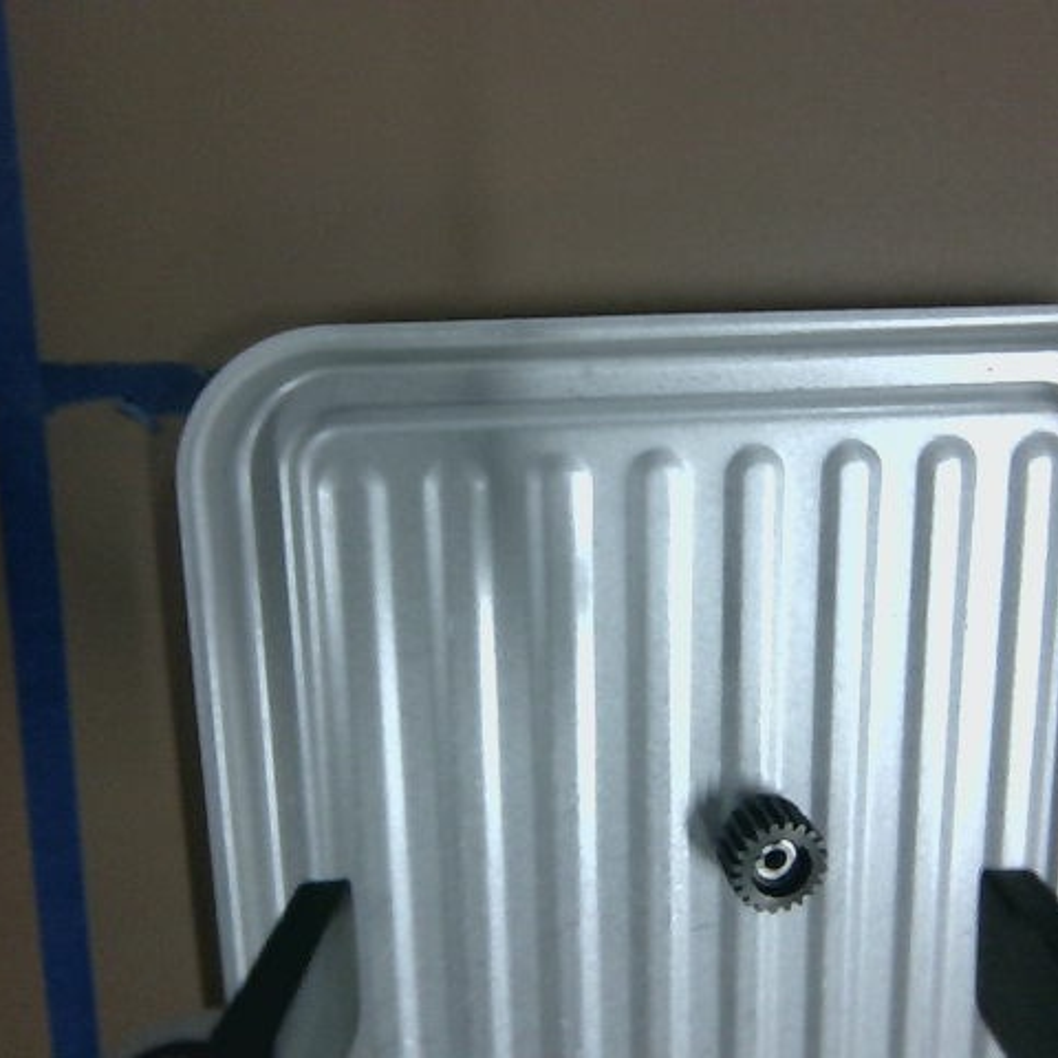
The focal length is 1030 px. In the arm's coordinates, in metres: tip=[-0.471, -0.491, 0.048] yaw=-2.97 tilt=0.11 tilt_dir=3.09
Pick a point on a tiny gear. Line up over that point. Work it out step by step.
Tiny gear: pixel (768, 847)
Going straight down, the gripper lands at: (610, 759)
Error right in the image: about 0.033 m
Error up in the image: about -0.019 m
Image right, in the arm's axes = (cos(yaw), sin(yaw)) = (cos(-2.97), sin(-2.97)) = (-0.985, -0.171)
Image up, in the arm's axes = (-sin(yaw), cos(yaw)) = (0.171, -0.985)
Move = error right * image right + error up * image up = 0.033 * (-0.985, -0.171) + (-0.019) * (0.171, -0.985) = (-0.036, 0.013) m
New position = tip + move = (-0.471, -0.491) + (-0.036, 0.013) = (-0.507, -0.478) m
Length of the move = sqrt((-0.036)^2 + 0.013^2) = 0.038 m
Already lined up (within 0.02 m)? 0.038 >= 0.02, so no
